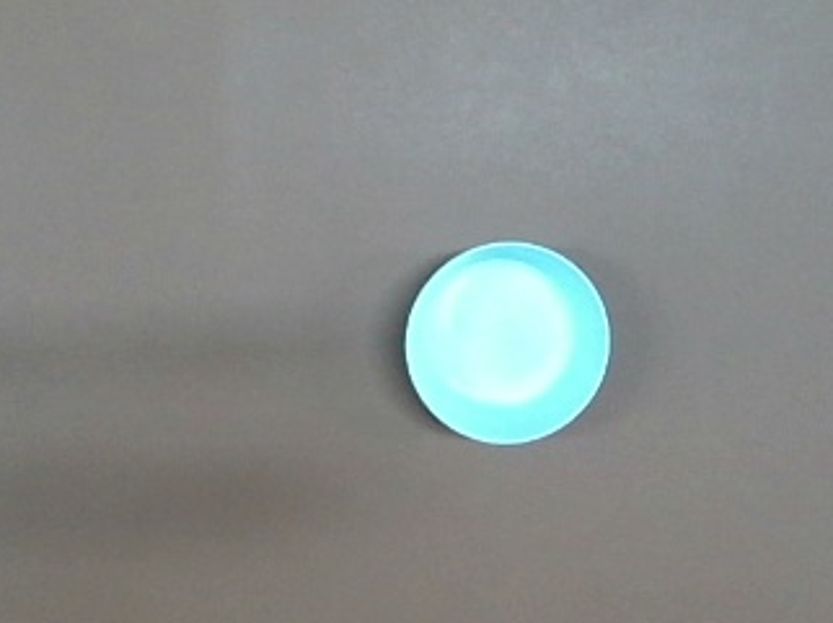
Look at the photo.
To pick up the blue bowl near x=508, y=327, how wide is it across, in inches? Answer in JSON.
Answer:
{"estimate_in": 4.7}
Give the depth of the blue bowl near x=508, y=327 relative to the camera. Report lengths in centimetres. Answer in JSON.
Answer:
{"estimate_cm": 61.8}
